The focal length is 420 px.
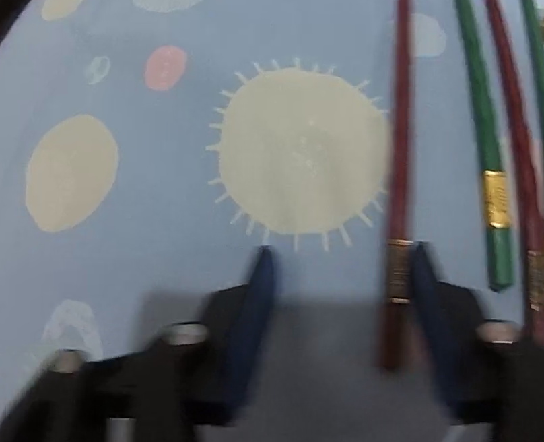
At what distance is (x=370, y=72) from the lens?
0.477ft

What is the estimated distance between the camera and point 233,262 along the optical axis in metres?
0.132

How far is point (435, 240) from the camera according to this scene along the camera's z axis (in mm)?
126

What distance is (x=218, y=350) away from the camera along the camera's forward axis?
0.082 meters

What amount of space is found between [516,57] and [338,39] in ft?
0.252

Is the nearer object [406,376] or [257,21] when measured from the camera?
[406,376]

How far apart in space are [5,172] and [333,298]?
145mm

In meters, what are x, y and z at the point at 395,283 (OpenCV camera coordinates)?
(0.038, 0.020, 0.124)

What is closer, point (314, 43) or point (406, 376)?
point (406, 376)

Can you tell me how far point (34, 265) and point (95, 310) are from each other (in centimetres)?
3.3

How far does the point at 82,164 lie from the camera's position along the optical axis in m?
0.149

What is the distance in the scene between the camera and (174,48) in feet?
0.523

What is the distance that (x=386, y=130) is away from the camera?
0.138 m

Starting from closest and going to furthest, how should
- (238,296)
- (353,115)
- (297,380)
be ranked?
(238,296), (297,380), (353,115)

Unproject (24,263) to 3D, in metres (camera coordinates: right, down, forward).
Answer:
(-0.097, 0.021, 0.142)

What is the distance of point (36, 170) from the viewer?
0.152 metres

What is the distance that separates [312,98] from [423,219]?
0.194 ft
